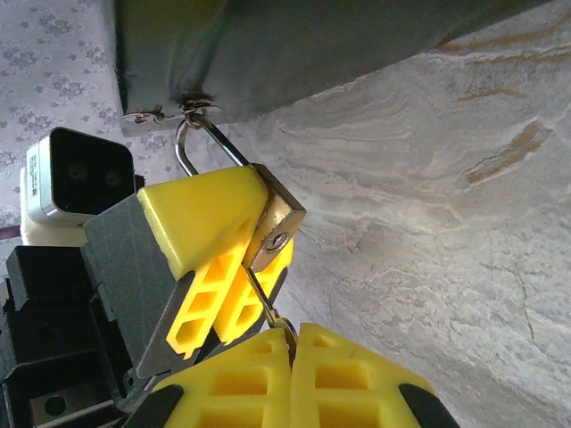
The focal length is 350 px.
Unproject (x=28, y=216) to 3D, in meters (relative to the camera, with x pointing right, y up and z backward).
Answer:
(-0.116, -0.001, -0.154)

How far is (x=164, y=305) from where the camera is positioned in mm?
101

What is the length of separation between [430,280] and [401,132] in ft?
0.171

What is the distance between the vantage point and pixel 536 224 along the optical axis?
0.084 meters

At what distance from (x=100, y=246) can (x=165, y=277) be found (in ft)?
0.118

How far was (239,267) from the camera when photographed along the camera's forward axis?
0.402 ft

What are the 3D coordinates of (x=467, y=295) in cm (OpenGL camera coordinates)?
(5.6, -2.5, -10.7)

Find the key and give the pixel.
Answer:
(266,302)

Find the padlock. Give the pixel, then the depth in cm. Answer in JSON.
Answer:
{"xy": [278, 222], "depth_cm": 11.2}

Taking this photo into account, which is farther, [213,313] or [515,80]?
[213,313]

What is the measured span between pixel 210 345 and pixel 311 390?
0.283 ft

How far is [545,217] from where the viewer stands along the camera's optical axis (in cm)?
8.2

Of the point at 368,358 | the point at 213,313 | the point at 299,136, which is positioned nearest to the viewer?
the point at 368,358

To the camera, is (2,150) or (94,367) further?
(2,150)

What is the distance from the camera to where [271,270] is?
0.448 feet

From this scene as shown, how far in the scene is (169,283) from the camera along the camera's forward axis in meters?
0.101

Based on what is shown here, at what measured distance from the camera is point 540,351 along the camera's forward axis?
0.090 meters

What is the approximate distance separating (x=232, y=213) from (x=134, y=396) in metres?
0.068

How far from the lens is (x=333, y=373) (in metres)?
0.072
